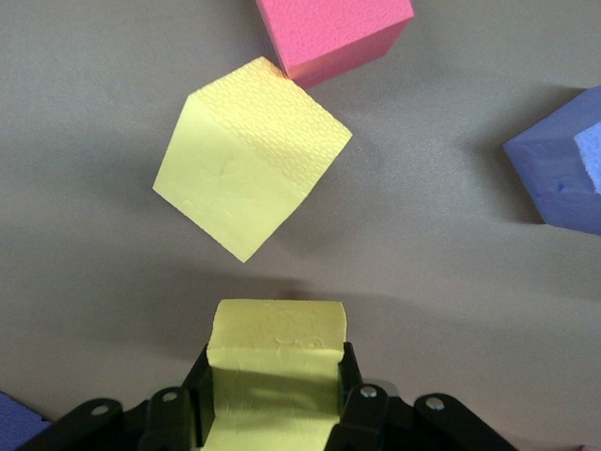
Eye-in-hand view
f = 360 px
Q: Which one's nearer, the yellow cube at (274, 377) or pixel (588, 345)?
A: Going with the yellow cube at (274, 377).
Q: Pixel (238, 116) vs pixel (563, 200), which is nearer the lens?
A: Pixel (238, 116), it seems.
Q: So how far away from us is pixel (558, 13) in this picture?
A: The depth is 8.1 inches.
